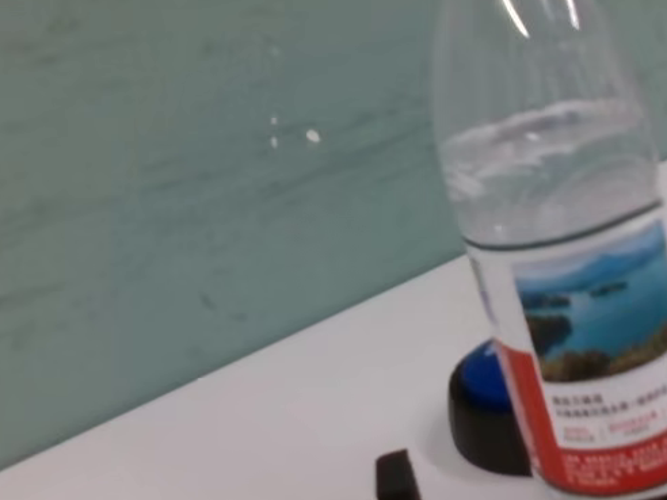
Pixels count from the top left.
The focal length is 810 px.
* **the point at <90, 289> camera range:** 20.2 inches
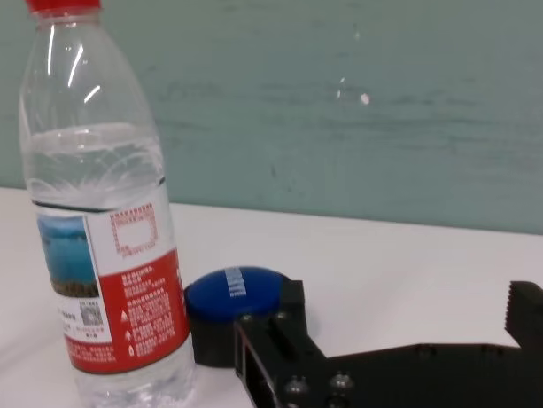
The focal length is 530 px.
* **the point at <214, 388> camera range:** 12.2 inches
